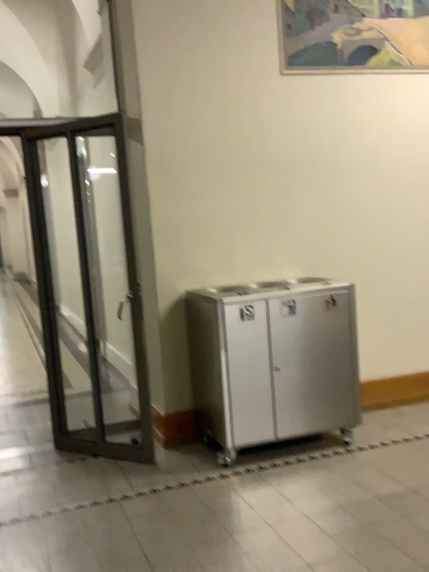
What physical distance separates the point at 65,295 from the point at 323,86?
2.24 meters

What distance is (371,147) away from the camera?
4.60m

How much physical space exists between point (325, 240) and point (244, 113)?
104 cm

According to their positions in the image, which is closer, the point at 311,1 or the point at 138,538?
the point at 138,538

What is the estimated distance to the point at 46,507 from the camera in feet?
11.1

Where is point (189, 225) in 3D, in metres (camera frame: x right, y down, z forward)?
(-0.16, -0.39, 4.19)

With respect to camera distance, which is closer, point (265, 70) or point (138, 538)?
point (138, 538)

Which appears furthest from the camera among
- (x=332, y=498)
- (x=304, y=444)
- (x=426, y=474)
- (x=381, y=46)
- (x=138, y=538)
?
(x=381, y=46)

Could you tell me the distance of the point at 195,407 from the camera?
431cm

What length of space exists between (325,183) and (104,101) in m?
1.77

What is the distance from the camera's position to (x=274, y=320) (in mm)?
3772

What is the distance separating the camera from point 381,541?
2.81m

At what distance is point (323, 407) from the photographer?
12.9ft

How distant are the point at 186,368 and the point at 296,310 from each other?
0.89m

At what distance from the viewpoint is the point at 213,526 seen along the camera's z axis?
10.1ft

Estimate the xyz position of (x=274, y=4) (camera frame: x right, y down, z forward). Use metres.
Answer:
(0.39, -1.84, 4.27)

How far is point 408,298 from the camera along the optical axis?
15.7 feet

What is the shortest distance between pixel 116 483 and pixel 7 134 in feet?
7.38

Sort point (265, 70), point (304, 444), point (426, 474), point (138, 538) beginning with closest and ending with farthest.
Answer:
1. point (138, 538)
2. point (426, 474)
3. point (304, 444)
4. point (265, 70)

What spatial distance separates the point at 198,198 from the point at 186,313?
751mm

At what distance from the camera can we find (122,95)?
14.0ft

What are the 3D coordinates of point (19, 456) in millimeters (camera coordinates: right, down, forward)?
(-1276, 1118, 4187)

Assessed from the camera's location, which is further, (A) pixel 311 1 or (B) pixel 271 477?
(A) pixel 311 1
